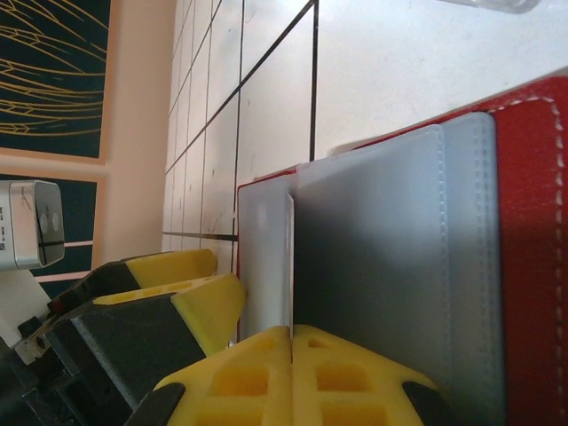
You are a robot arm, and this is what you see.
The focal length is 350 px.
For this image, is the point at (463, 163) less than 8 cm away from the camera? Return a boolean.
true
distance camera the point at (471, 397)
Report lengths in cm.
6.3 cm
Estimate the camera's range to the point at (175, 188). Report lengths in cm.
48.0 cm
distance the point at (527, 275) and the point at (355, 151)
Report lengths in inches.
2.0 in
